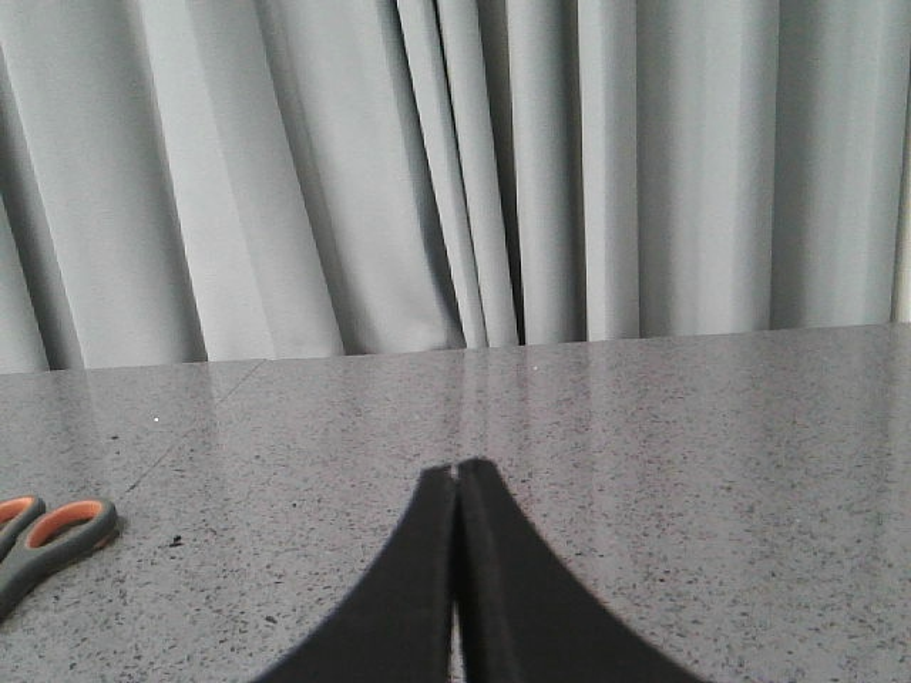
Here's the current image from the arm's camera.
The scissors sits 32.4 cm from the gripper's fingertips.
